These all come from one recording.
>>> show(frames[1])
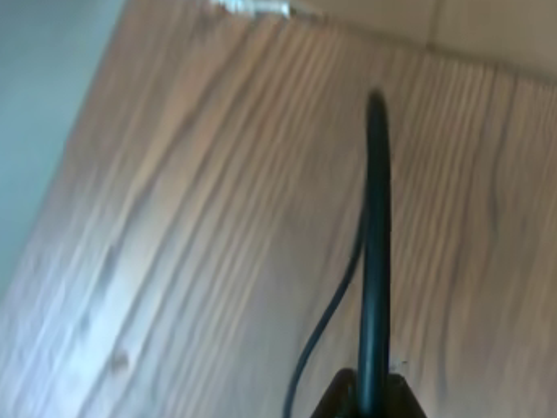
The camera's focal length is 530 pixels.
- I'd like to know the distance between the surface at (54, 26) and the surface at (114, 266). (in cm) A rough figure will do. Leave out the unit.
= 106
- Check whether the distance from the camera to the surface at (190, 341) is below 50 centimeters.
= Yes.
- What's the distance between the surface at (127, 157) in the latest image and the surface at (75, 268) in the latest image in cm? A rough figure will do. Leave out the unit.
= 7
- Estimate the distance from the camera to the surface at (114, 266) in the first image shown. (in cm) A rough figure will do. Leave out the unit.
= 34
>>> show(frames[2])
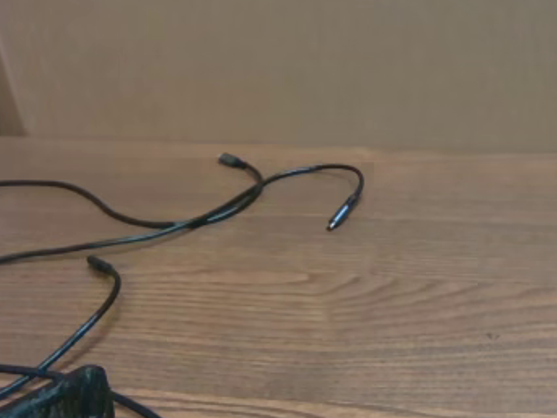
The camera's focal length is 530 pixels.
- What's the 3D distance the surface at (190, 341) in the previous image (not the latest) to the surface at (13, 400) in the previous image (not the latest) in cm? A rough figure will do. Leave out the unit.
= 11
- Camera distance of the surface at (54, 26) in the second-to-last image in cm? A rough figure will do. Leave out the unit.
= 123
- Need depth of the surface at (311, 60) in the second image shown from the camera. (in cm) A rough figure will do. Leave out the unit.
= 59
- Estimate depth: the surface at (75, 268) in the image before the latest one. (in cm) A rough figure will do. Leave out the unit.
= 34
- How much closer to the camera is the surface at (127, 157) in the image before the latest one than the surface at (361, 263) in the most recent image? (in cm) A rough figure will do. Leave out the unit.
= 7
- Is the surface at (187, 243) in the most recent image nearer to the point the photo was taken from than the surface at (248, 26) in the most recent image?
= Yes.
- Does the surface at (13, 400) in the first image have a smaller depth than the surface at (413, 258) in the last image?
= Yes.
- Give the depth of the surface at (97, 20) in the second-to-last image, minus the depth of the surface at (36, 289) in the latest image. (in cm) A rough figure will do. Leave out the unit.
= 77
